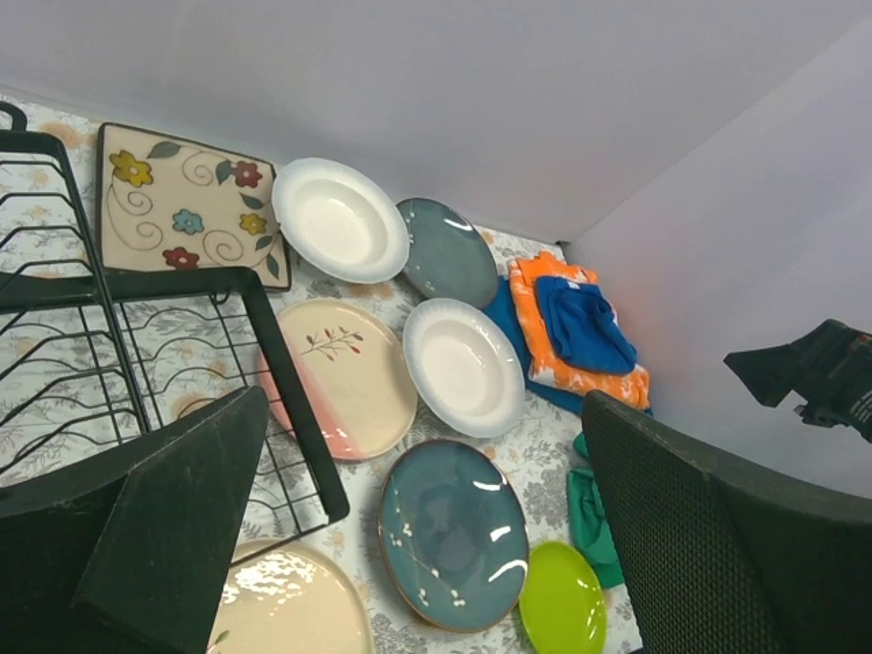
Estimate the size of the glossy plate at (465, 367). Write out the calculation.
Actual span ≈ 20.7 cm
Opposite edges: (425, 303), (503, 432)
Apparent span = √((503 - 425)² + (432 - 303)²) = 151 px
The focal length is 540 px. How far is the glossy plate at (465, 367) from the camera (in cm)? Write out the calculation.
Depth = focal length · actual span / apparent span = 540 · 20.7 / 151 = 74.0 cm
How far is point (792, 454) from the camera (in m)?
0.78
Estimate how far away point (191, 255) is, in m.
0.61
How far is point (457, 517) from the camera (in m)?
0.65
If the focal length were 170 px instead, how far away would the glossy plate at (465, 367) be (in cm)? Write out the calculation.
Depth = focal length · actual span / apparent span = 170 · 20.7 / 151 = 23.3 cm
